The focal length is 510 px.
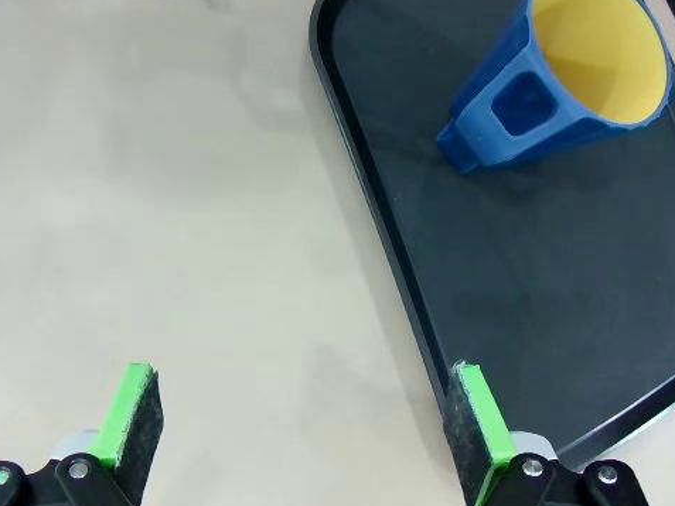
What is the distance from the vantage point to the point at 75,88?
0.266m

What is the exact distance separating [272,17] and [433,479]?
294 mm

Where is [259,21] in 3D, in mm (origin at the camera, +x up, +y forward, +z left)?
(139, 282, 45)

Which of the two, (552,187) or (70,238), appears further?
(552,187)

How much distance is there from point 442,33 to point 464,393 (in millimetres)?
246

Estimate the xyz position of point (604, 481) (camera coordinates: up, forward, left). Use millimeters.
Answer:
(-46, 85, -54)

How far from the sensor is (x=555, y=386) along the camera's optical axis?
0.291 meters

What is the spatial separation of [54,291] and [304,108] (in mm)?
179

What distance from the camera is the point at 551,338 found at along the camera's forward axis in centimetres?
29.2

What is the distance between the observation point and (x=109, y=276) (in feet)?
0.866

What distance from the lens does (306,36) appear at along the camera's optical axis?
286mm

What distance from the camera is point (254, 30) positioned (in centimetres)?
28.1

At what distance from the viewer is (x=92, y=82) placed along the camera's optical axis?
267mm

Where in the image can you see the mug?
(556, 74)

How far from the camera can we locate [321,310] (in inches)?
10.96

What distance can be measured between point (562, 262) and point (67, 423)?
312mm

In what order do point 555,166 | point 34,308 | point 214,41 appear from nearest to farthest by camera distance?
point 34,308, point 214,41, point 555,166
